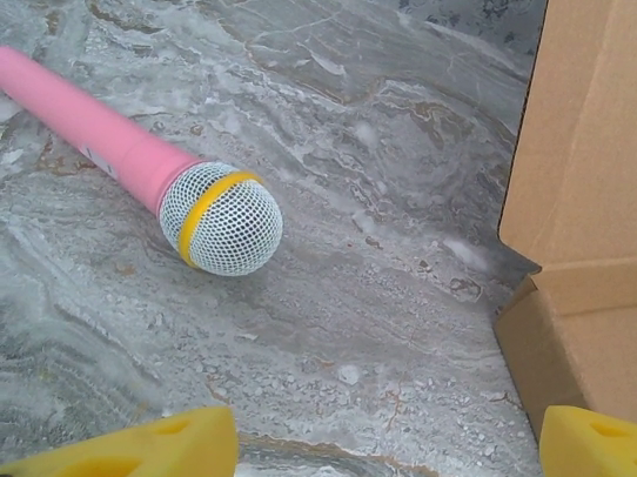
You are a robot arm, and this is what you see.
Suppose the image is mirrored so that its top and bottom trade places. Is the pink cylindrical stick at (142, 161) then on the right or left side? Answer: Left
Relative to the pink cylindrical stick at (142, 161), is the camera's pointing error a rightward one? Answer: Yes
